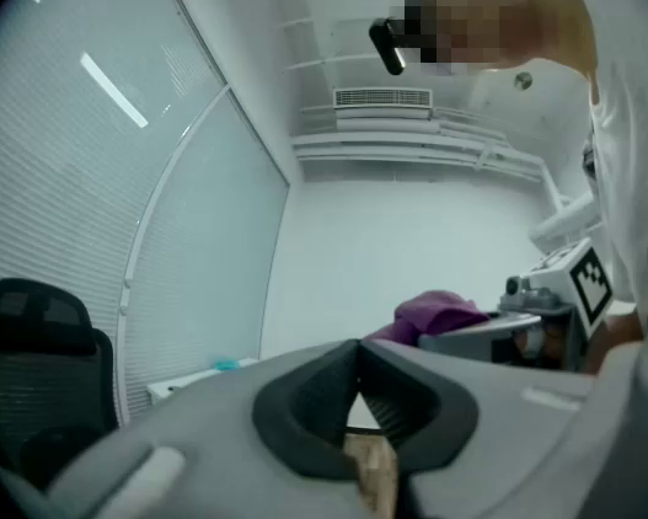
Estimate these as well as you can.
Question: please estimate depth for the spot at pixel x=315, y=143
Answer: About 1.56m

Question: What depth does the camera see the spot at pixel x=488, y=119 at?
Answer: About 1.09m

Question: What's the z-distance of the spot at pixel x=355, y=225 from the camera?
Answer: About 1.65m

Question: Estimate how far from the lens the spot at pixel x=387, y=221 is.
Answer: About 1.61m

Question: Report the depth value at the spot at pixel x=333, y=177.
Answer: About 1.90m

